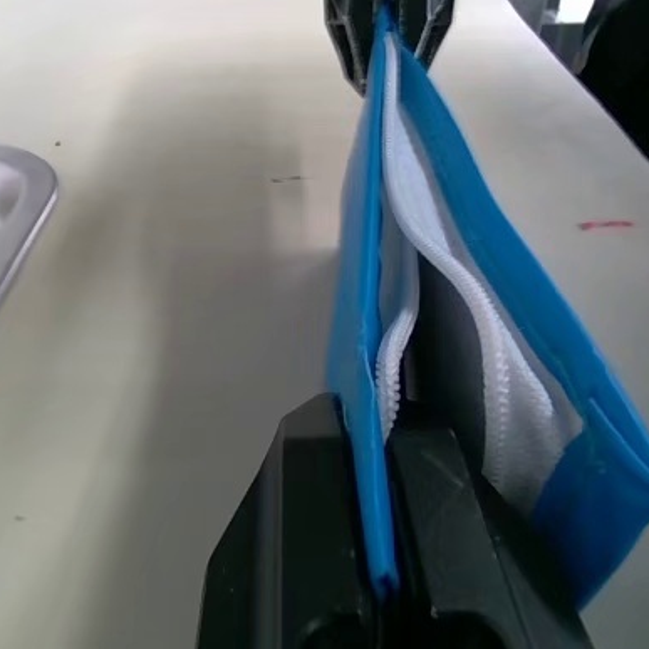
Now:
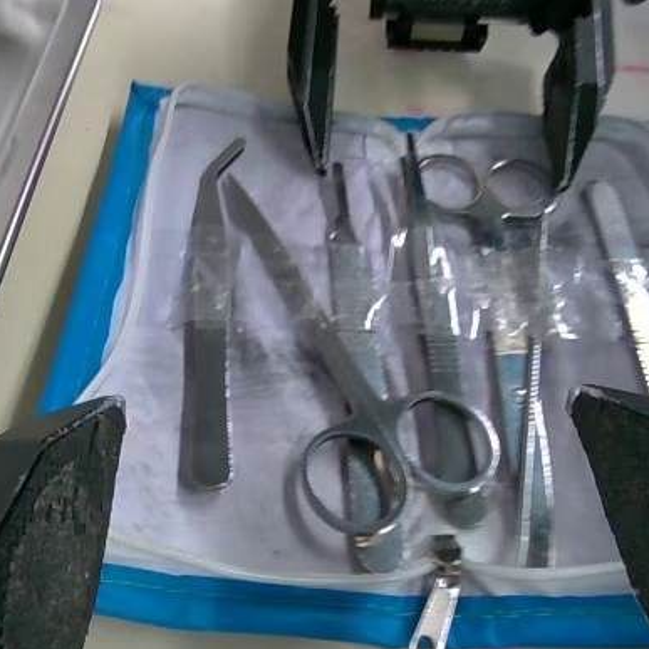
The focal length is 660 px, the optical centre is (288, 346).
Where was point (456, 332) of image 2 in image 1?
hidden
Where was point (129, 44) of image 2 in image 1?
[88, 234]
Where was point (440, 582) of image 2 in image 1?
out of view
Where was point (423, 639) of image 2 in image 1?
out of view
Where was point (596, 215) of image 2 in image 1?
hidden
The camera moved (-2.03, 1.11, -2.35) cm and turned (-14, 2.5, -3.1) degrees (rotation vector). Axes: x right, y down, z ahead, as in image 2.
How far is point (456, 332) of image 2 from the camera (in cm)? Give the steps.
Match in image 1: hidden, so can't triangulate
Depth: about 16.9 cm
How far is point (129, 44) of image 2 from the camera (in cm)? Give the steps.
Match in image 1: (88, 234)
Lens distortion: small
Corrected for the turn = (88, 234) rotated by (14, -2.5, 3.1) degrees = (50, 41)
Parallax in x = 50 - 129 = -79 px
Pixels from centre = 50 - 288 = -238 px
Depth = (focal length * move right - pixels from centre * move ahead) / parallax = (660 * (-2.03) - (-238) * (-2.35)) / (-79) = (-1339.8 - 559.3) / (-79) = -1899.1 / (-79) = 24.0 cm
